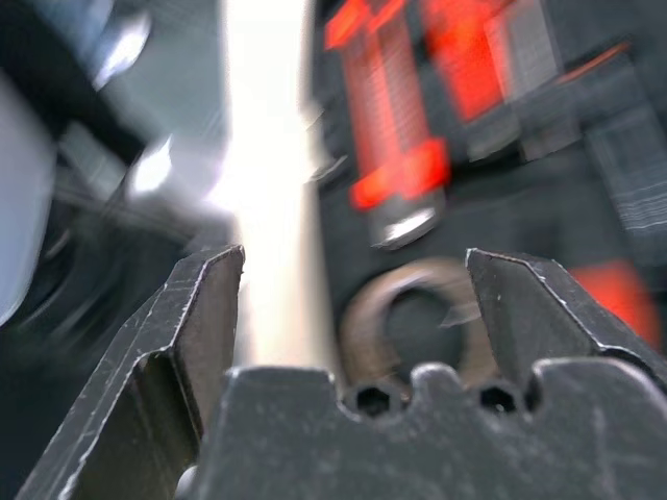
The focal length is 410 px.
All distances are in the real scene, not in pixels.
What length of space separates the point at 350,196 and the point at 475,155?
0.06m

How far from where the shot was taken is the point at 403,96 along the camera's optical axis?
0.19m

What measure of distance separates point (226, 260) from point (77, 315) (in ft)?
0.86

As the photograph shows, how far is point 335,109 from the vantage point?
192 mm

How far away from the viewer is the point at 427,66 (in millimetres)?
192

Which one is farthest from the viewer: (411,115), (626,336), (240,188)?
(240,188)

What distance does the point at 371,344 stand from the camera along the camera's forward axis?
15.5cm

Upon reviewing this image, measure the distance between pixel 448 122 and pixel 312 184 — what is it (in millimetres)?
73

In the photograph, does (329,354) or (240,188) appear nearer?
(329,354)

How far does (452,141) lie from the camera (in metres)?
0.17

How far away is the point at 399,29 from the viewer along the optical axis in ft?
0.68

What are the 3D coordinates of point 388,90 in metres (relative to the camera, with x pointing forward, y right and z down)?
(0.192, 0.029, -0.074)

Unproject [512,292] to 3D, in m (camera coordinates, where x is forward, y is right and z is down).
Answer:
(0.082, 0.037, 0.009)

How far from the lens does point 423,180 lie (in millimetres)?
172

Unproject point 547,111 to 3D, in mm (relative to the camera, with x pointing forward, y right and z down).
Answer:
(162, 88, -54)

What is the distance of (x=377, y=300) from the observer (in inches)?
6.31

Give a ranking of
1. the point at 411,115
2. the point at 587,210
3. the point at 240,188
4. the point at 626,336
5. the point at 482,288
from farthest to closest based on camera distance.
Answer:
the point at 240,188 → the point at 411,115 → the point at 587,210 → the point at 482,288 → the point at 626,336

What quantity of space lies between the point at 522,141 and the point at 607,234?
0.05 m

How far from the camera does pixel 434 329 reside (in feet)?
0.49

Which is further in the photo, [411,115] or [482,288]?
[411,115]

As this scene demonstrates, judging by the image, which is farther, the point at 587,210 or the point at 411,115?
the point at 411,115

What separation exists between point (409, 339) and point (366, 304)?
0.02 metres

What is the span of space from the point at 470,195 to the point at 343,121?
0.220 ft
